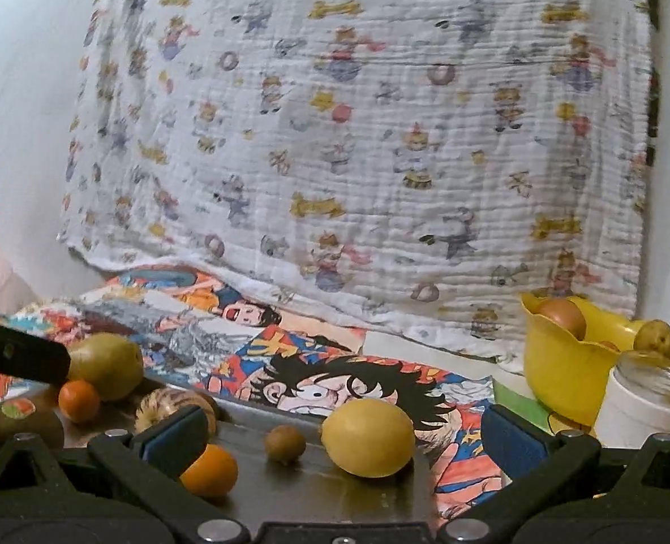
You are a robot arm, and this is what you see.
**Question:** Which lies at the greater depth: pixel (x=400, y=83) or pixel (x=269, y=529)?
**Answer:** pixel (x=400, y=83)

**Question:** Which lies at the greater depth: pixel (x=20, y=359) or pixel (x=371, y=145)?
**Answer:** pixel (x=371, y=145)

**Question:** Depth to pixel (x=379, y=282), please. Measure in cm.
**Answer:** 54.9 cm

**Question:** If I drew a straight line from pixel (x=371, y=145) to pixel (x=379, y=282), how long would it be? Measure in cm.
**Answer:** 17.9 cm

